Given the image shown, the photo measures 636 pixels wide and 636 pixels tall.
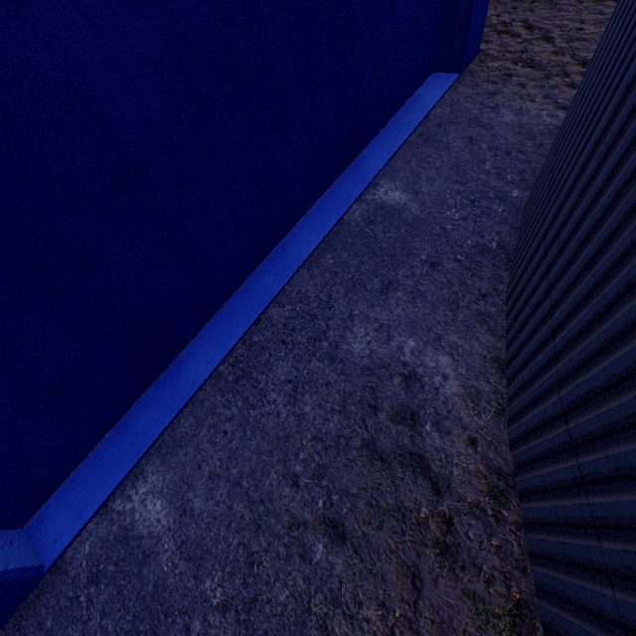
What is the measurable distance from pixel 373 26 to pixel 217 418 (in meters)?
5.21

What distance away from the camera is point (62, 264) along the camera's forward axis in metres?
2.35

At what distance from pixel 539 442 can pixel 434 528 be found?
104 cm

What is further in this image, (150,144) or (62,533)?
(62,533)

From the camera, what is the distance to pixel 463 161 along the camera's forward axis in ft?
15.5

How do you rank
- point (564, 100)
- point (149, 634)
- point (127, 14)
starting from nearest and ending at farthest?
point (127, 14), point (149, 634), point (564, 100)

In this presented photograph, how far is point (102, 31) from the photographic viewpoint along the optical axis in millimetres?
2012

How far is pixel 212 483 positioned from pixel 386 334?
2241 mm

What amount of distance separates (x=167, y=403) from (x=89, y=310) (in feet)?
4.15

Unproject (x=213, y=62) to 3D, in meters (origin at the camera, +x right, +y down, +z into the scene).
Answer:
(-0.87, -2.13, 2.65)

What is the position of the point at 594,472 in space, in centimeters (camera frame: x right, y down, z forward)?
(140, 78, 161)

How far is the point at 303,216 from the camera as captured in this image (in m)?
4.59

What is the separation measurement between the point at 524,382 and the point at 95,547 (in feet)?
12.9

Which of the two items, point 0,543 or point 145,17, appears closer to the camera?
point 145,17

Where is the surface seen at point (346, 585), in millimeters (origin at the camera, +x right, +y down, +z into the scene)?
(213, 2017, 2395)

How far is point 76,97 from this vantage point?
204 centimetres

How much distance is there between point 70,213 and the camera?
7.42 ft

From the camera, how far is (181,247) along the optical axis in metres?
3.13

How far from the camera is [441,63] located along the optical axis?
601cm

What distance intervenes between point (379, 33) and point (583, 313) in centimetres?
462

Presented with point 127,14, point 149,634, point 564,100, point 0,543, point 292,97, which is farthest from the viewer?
point 564,100

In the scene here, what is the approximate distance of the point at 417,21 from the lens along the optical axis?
4.97m
